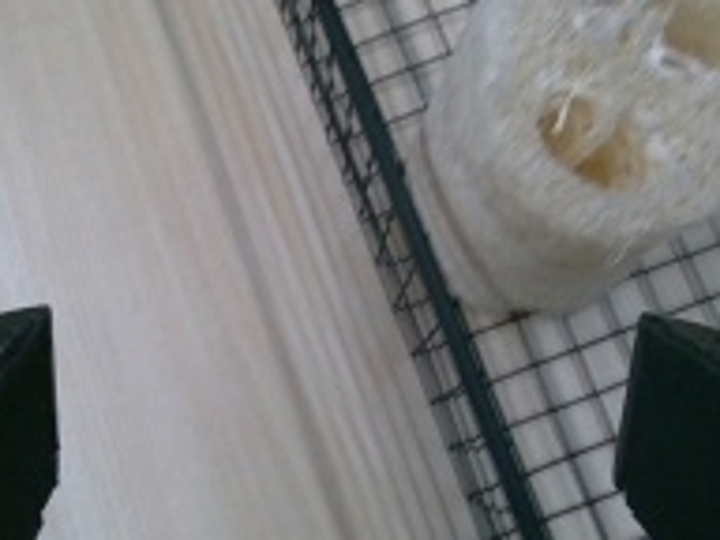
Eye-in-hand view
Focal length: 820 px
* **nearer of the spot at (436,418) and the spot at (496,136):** The spot at (496,136).
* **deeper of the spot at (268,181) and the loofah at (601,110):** The spot at (268,181).
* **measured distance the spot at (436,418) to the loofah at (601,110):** 9.9 centimetres.
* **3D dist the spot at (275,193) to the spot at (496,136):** 9.5 centimetres.
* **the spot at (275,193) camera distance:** 23.8 centimetres.
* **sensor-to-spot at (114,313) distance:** 22.8 centimetres.
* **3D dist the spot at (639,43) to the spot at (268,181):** 11.2 centimetres.
